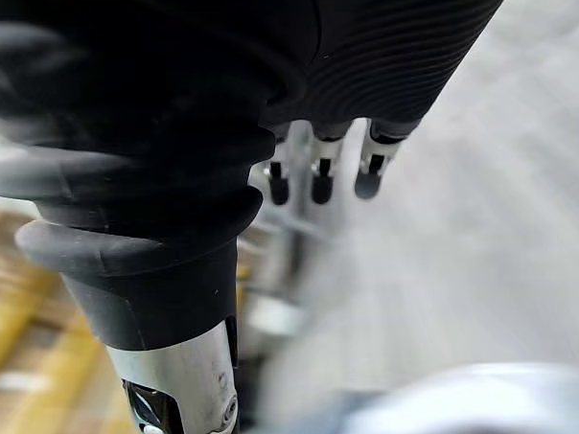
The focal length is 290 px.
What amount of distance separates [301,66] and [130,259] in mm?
48

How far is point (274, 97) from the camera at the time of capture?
0.193ft

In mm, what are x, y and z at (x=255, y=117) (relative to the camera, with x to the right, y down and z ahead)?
(-7, -19, 58)

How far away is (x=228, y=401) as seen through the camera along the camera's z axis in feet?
0.268

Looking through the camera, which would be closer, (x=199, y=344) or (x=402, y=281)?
(x=199, y=344)

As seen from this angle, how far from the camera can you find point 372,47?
5.8 cm

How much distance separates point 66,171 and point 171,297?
0.105ft

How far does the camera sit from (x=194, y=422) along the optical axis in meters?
0.076

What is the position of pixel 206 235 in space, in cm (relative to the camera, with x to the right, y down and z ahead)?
(-1.7, 0.4, 5.8)

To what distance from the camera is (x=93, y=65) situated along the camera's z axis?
0.122 ft

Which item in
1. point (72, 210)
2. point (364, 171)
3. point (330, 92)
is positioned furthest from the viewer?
point (364, 171)

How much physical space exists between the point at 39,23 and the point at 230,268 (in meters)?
0.055

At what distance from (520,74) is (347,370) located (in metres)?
0.990

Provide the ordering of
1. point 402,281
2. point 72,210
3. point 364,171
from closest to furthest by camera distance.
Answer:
point 72,210 → point 364,171 → point 402,281

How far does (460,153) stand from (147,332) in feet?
3.286

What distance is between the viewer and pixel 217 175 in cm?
5.6

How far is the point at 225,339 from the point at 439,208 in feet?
2.936

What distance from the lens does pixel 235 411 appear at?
0.087 metres

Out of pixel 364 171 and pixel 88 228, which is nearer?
pixel 88 228

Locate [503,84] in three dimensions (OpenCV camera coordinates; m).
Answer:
(0.625, -0.385, 0.882)

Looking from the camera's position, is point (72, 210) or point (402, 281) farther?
point (402, 281)

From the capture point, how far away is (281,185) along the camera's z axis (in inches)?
6.96

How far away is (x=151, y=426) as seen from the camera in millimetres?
74
